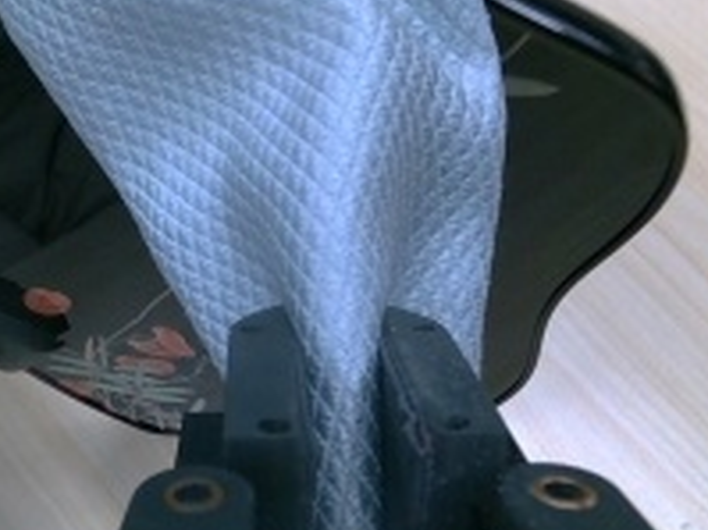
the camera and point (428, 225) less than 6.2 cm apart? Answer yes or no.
No

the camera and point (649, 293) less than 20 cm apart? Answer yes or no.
No

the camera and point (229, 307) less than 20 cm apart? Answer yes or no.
Yes

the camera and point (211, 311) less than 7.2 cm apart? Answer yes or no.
No

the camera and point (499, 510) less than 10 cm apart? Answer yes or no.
Yes

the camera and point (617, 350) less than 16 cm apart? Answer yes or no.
No

